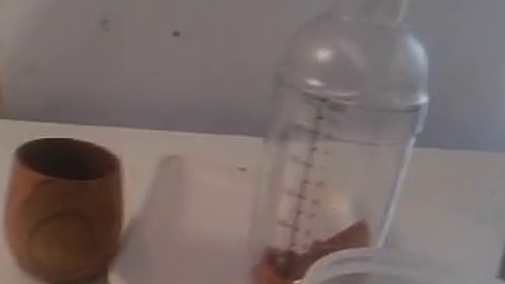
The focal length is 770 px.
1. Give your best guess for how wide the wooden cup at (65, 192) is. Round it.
Best guess: 6 centimetres.
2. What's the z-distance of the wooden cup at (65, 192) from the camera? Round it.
39 centimetres.
